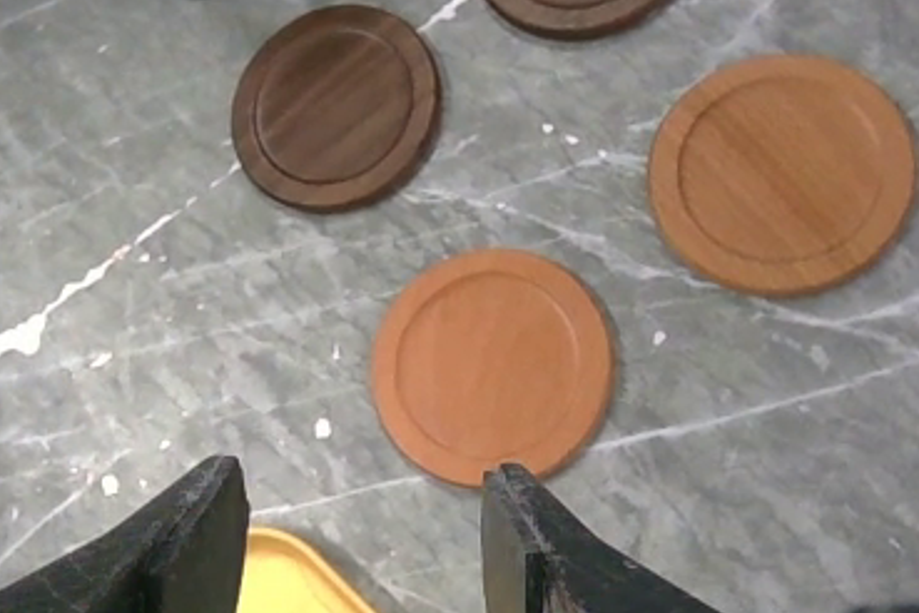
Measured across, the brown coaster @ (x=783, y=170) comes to 9.0 centimeters.
